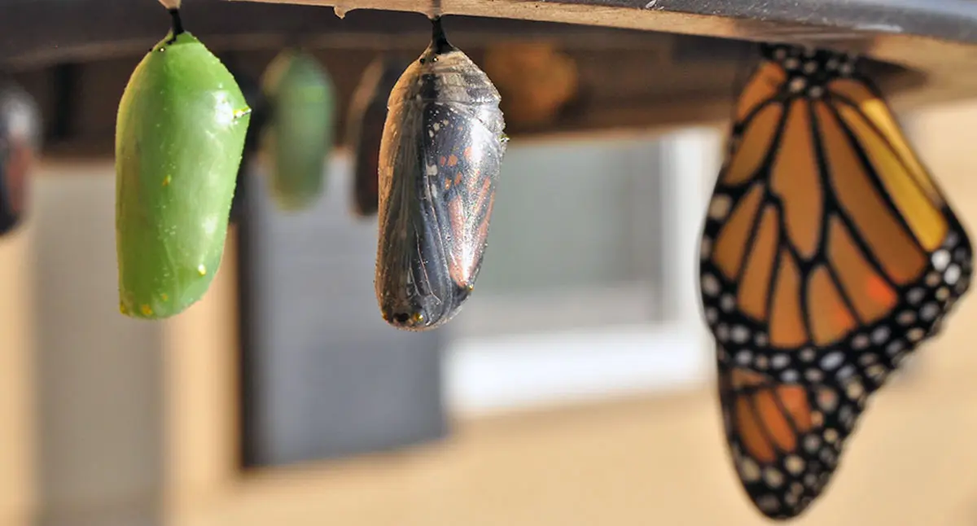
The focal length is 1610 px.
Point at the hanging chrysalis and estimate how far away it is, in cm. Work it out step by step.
Pixel: (435, 186)
Edges: (417, 330), (438, 19)
Size in pixels = √((438 − 417)² + (330 − 19)²) = 312 px
True size ≈ 2.9 cm
Depth = focal length × true size ÷ size in pixels = 1610 × 2.9 ÷ 312 = 15.0 cm
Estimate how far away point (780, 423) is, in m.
0.205
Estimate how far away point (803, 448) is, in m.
0.203
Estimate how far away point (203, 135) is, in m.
0.152
